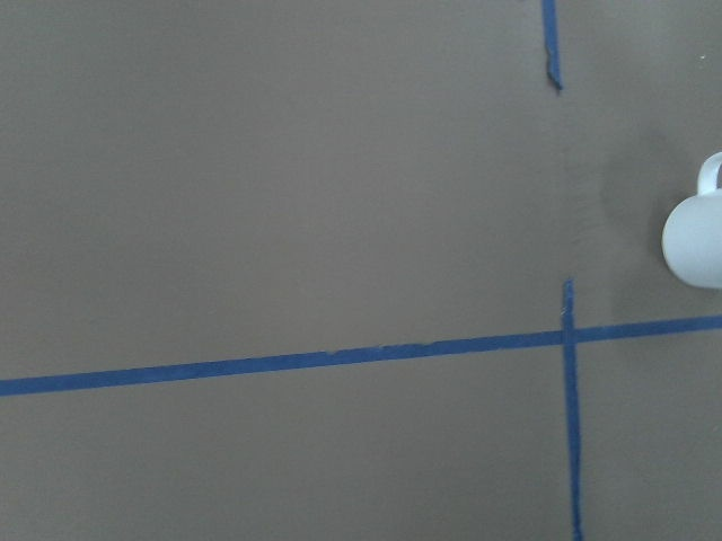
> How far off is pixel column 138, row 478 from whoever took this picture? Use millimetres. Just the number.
338
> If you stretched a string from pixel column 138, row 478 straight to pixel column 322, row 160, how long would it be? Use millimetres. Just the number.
242
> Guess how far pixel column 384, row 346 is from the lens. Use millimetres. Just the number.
359
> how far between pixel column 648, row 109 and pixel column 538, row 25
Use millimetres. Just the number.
103
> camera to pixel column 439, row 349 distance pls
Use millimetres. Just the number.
364
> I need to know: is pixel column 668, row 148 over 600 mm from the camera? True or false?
False.
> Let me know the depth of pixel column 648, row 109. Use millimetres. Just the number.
388
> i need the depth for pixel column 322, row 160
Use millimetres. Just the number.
358
